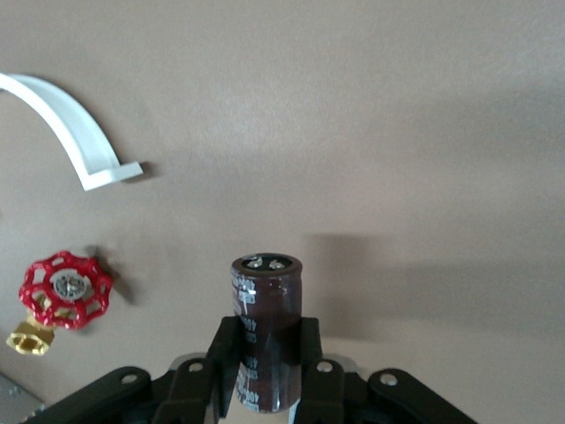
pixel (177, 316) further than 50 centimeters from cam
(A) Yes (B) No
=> (B)
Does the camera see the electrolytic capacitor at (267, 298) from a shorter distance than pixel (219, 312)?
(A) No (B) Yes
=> (B)
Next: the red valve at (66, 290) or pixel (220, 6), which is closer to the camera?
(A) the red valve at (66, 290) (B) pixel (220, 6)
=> (B)
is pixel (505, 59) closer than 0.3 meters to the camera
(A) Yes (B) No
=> (A)
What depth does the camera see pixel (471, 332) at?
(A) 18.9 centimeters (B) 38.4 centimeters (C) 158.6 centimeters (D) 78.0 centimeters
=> (A)
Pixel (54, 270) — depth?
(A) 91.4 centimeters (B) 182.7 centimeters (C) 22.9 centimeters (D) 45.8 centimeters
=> (C)
